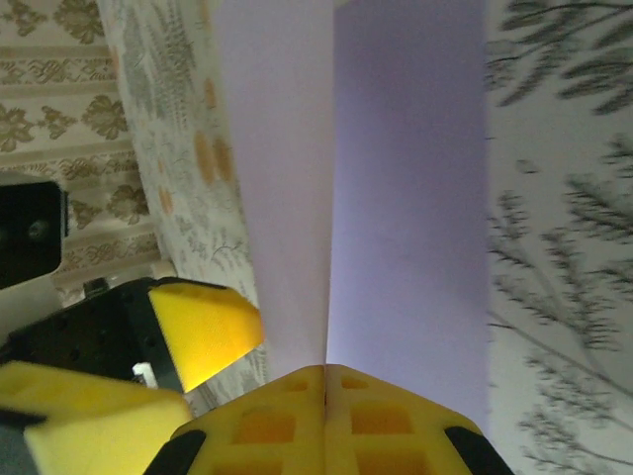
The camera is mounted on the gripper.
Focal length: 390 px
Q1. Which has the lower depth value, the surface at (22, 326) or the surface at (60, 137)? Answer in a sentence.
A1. Of the surface at (22, 326) and the surface at (60, 137), the one in front from the camera's view is the surface at (22, 326).

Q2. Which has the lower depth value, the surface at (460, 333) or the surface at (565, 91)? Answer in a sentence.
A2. Of the surface at (460, 333) and the surface at (565, 91), the one in front from the camera's view is the surface at (565, 91).

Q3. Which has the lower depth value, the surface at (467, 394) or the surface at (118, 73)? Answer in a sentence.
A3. Of the surface at (467, 394) and the surface at (118, 73), the one in front from the camera's view is the surface at (467, 394).

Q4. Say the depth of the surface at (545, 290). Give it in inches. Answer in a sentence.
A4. The camera sees the surface at (545, 290) at a depth of 3.4 in.

